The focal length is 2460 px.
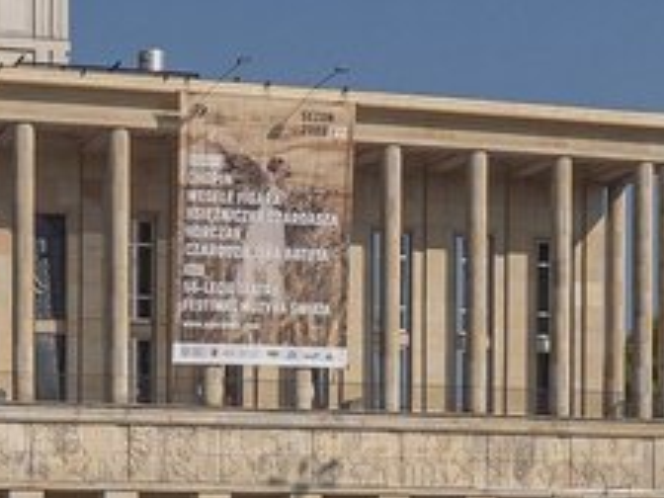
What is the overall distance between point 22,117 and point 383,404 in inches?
570

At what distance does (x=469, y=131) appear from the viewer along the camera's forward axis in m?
75.9

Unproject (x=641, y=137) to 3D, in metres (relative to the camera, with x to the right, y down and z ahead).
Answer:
(9.77, -3.50, 78.33)

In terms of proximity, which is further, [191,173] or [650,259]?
[650,259]

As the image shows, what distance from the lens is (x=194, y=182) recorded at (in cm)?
6600

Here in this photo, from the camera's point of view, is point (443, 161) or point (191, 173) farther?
point (443, 161)

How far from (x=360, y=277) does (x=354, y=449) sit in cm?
677

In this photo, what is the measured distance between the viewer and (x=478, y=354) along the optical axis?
77.5m

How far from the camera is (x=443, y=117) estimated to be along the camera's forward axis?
247 feet

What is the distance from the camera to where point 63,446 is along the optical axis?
2729 inches

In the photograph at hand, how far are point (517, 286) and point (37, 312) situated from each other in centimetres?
1604

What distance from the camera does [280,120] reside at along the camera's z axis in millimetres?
67979

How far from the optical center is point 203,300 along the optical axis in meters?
65.2

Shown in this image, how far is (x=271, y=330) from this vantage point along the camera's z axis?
2607 inches

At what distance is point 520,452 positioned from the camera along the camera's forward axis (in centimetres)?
7450

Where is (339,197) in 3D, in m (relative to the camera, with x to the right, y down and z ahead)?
(0.20, -1.42, 67.73)

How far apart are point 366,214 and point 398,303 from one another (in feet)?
10.0

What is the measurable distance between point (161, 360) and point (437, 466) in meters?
8.92

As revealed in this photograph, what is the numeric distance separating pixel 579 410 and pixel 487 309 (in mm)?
4478

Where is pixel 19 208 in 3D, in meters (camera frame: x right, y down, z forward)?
(-9.12, -1.17, 71.42)
